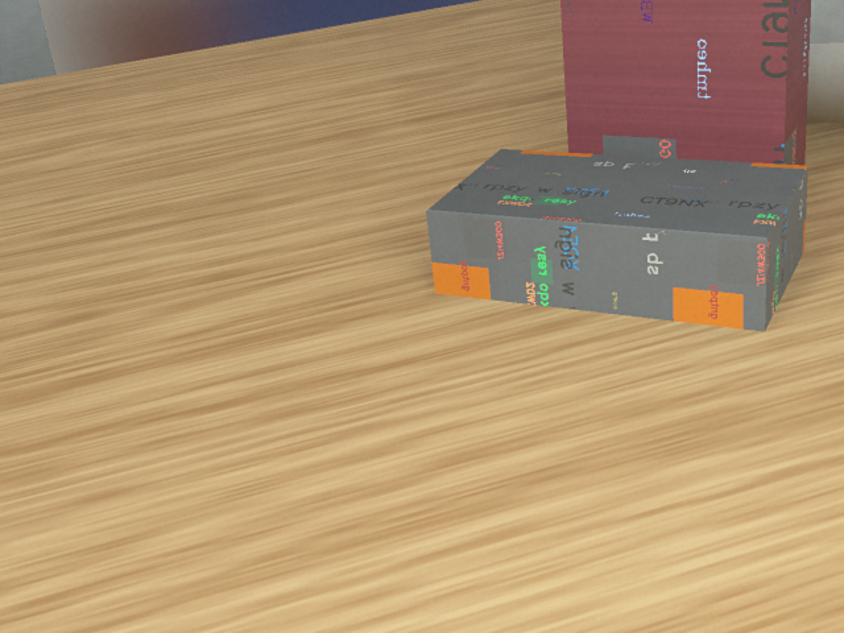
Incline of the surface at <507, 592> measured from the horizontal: 0 degrees
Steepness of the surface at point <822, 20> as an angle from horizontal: 36 degrees
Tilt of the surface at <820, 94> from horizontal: 40 degrees
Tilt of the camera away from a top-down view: 64 degrees
